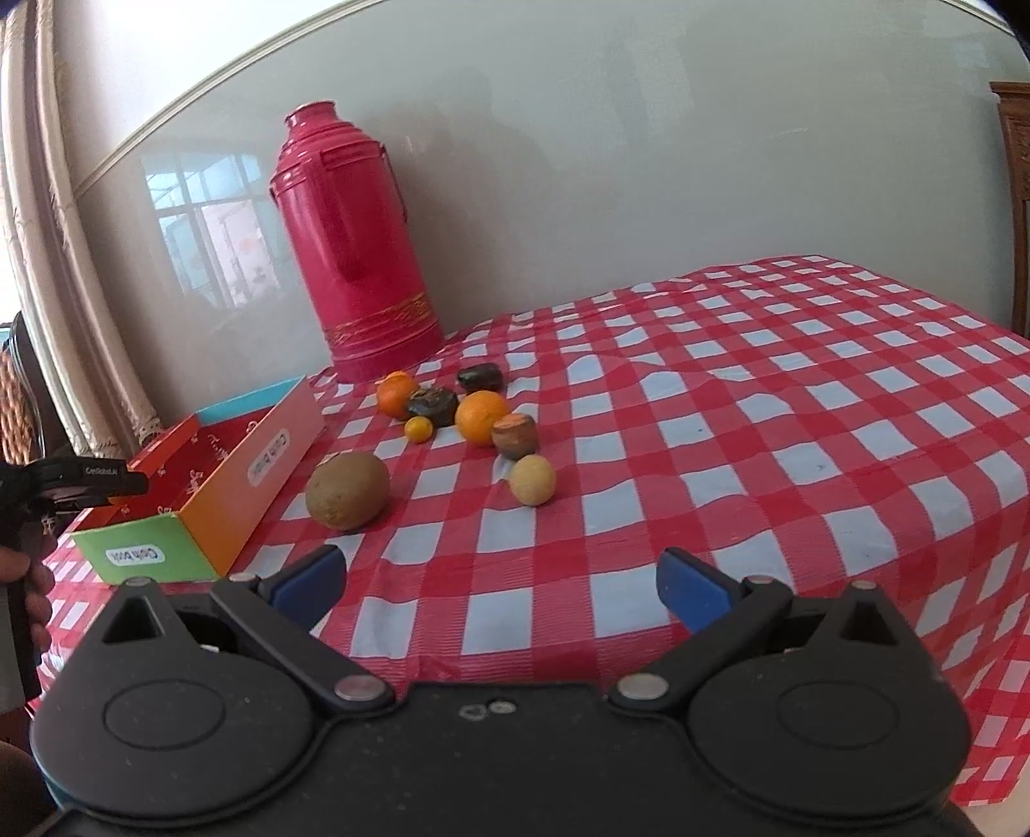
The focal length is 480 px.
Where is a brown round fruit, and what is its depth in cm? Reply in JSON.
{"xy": [348, 489], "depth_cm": 27.3}
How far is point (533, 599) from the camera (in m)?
0.20
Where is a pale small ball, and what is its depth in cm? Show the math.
Pixel: (531, 481)
Endpoints: (522, 458), (544, 503)
Apparent size = √((544 − 522)² + (503 − 458)²) = 50 px
Actual size ≈ 2.7 cm
Distance from the camera = focal length × actual size / apparent size = 480 × 2.7 / 50 = 25.9 cm
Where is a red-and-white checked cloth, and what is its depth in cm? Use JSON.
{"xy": [813, 422], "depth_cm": 24.3}
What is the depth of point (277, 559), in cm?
28.1
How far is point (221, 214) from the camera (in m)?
0.61
